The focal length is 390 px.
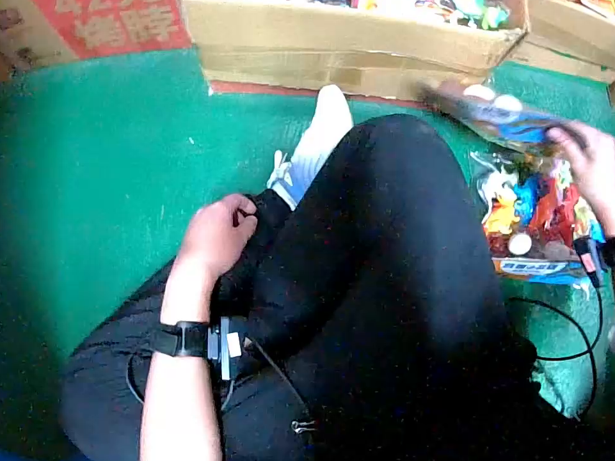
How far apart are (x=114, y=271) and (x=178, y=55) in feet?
1.434

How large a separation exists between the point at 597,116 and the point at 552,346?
1.933ft

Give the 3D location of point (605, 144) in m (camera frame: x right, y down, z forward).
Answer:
(0.352, -0.115, 0.366)

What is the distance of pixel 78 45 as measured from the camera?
633 mm

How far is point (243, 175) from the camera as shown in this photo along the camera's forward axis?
665 millimetres

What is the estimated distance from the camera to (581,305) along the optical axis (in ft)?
2.044

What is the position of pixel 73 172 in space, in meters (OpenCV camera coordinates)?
(-0.437, -0.114, 0.628)

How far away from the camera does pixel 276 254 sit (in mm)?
524

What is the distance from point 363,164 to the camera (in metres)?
0.469

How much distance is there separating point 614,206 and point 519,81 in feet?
1.546

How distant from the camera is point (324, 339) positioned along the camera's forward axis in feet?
1.487

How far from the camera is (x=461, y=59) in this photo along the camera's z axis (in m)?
0.523

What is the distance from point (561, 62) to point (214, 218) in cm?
79.6

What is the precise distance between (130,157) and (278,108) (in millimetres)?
282

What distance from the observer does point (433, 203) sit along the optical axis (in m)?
0.446

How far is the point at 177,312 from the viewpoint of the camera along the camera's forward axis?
379mm

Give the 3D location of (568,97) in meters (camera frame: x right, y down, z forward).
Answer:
(0.599, -0.336, 0.740)
